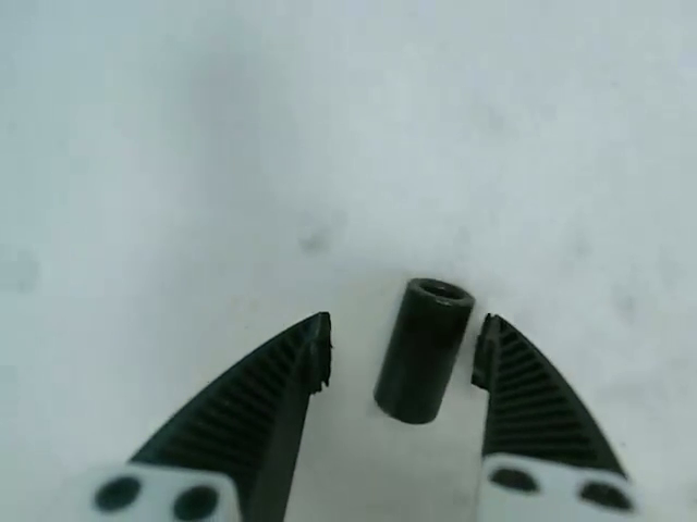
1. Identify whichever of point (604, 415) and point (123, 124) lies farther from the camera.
Point (123, 124)
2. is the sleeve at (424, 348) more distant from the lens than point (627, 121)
Yes
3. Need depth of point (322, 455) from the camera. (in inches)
About 6.8 inches
